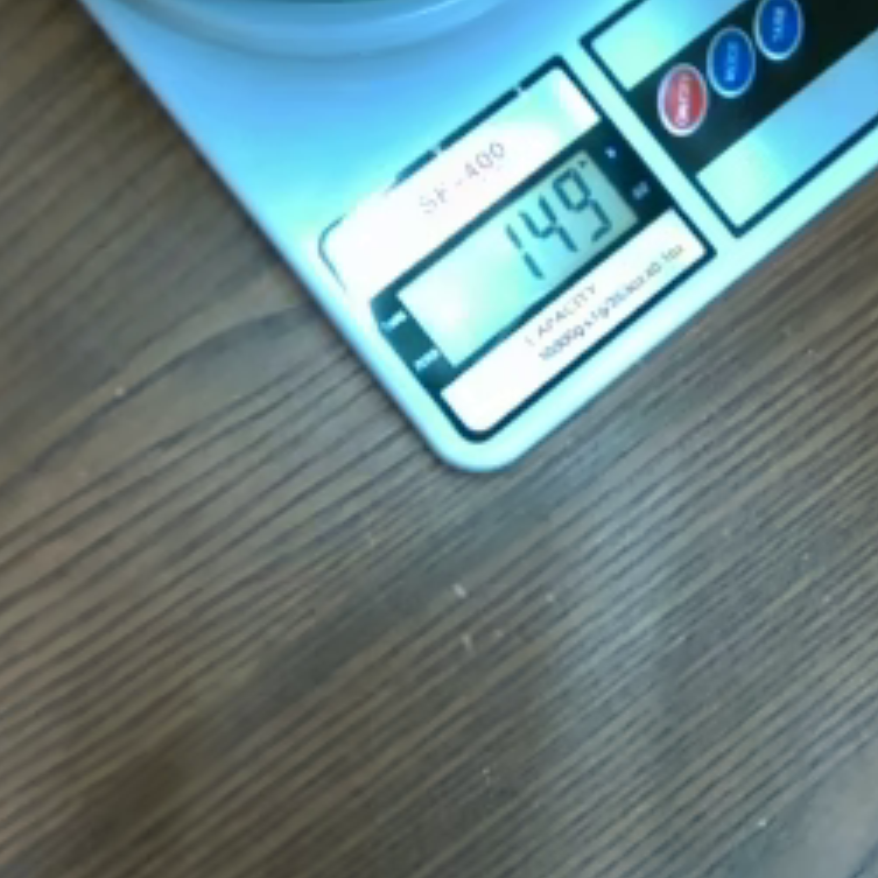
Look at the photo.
<question>is the display seen at x=526, y=250 thinner than 0.3 inches across
Return a boolean.</question>
<answer>false</answer>
<question>Okay, and how long is the display seen at x=526, y=250?</question>
<answer>Best guess, 2.0 inches.</answer>
<question>camera to the display seen at x=526, y=250 distance pls</question>
<answer>About 9.6 inches from the camera.</answer>
